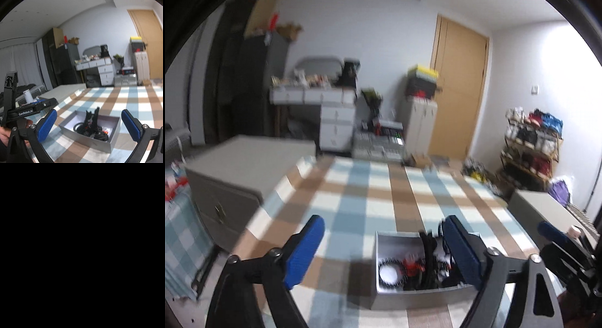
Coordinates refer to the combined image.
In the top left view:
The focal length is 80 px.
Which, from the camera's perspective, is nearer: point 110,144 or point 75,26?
point 110,144

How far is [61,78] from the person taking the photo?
256.0 centimetres

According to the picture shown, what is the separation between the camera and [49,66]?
2.72 metres

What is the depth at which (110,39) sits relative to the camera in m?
1.79

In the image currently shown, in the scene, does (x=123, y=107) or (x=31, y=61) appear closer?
(x=123, y=107)

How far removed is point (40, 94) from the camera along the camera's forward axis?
162.8 centimetres

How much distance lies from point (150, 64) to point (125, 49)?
0.80 m

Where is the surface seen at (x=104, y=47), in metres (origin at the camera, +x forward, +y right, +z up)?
(1.571, 0.507, 0.785)

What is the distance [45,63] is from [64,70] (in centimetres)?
113.6

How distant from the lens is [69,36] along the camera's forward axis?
2426 mm

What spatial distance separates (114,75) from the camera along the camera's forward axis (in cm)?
147.0

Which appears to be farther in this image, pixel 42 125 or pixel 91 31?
pixel 91 31

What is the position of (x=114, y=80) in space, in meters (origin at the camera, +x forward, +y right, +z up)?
(1.420, 0.642, 0.017)

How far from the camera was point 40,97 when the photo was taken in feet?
2.48

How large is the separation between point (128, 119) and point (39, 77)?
360.9cm

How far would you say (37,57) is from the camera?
2947 mm

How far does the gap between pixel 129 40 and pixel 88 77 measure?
1.55 metres

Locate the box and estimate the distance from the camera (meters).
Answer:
(87, 138), 0.152 meters
